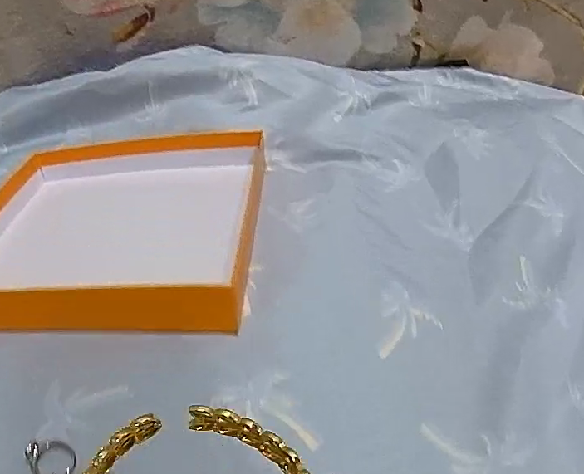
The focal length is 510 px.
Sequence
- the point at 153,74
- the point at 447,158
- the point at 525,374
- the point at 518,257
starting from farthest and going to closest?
the point at 153,74, the point at 447,158, the point at 518,257, the point at 525,374

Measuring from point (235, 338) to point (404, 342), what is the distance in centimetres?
8.7

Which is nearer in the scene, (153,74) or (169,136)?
(169,136)

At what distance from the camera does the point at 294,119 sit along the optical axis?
0.443 metres

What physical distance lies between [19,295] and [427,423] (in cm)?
21.8

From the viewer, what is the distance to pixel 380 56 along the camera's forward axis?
21.54 inches

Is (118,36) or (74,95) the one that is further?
(118,36)

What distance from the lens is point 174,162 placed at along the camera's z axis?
0.427 metres

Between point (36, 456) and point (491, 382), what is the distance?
0.714ft

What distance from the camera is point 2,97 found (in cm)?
49.3

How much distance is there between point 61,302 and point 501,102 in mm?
443

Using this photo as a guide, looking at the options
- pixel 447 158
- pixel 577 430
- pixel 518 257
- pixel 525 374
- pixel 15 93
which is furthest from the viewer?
pixel 15 93

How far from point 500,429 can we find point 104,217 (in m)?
0.305

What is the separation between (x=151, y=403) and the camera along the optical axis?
22.2 centimetres

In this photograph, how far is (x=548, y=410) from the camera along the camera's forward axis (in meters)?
0.216

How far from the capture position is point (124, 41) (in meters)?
0.508

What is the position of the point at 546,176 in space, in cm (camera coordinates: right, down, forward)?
(20.4, -5.9, 37.8)

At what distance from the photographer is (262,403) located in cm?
22.3

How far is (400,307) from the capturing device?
0.279m

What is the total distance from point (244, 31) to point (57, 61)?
0.675 feet

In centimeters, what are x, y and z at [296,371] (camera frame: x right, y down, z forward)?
(0.3, 6.3, 23.9)

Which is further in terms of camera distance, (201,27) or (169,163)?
(201,27)

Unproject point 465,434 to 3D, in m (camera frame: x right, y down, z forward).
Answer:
(0.079, 0.081, 0.206)
